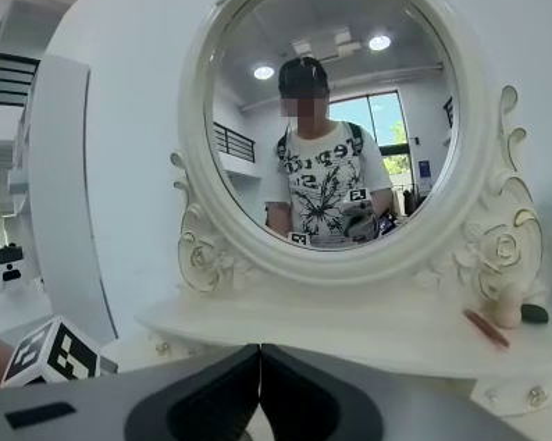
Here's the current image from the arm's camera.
point <285, 237> or point <409, 354> nearer to camera
Point <409, 354>

What's the camera depth reading for point <453, 244>? No need to be exact.
25 centimetres

Need depth of point <320, 291> from the camera. No need to be exact.
32 centimetres

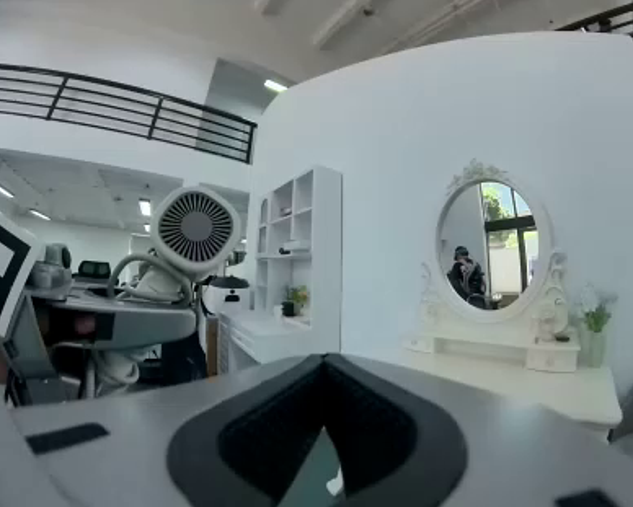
point <230, 292> or point <346, 23> nearer to camera
Point <230, 292>

What's the camera depth reading for the table at <516, 380>? No need to be exact.
61 centimetres

Need depth of point <150, 124> from the camera. No need to be exact.
287 centimetres

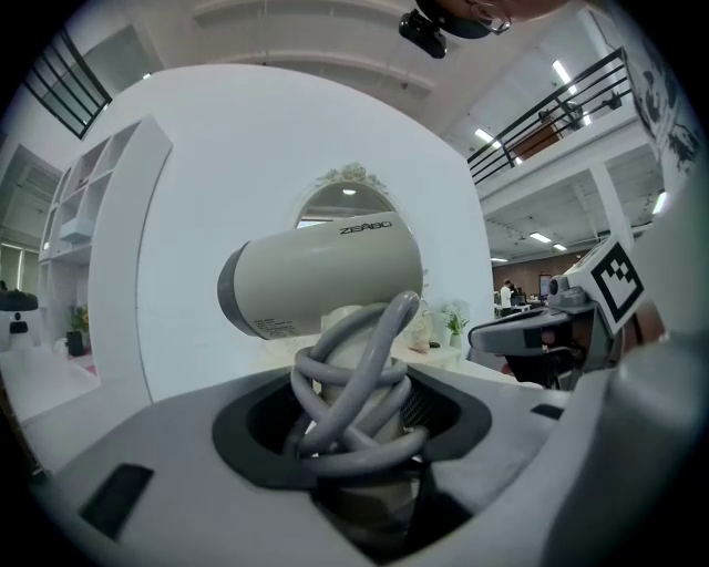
point <371, 309> or point <209, 340> nearer to camera
Point <371, 309>

What's the camera depth reading for the dryer at <320, 276>? No need to be exact.
10 centimetres

Need depth of point <476, 404> from the camera. No need to be exact.
5 centimetres

